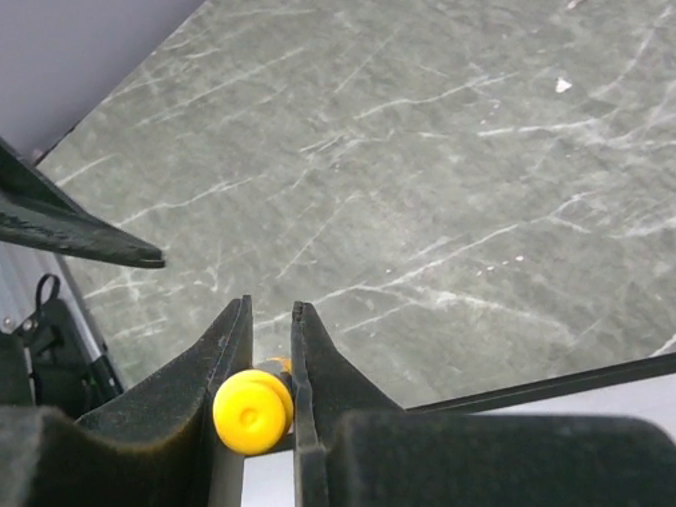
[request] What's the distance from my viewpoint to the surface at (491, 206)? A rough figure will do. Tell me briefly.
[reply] Somewhere near 17 in.
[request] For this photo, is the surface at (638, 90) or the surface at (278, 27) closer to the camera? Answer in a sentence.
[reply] The surface at (638, 90) sits closer.
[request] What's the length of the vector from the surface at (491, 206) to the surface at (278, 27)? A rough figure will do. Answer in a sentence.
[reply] That's roughly 11 in.
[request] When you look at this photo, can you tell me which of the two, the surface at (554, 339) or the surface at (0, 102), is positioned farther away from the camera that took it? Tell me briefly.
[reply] Looks like the surface at (0, 102).
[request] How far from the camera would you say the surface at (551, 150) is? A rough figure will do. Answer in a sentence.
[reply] That's 17 in.
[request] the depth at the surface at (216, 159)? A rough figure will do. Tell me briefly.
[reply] Around 21 in.
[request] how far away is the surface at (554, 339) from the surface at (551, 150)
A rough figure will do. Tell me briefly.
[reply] Estimated: 5 in.
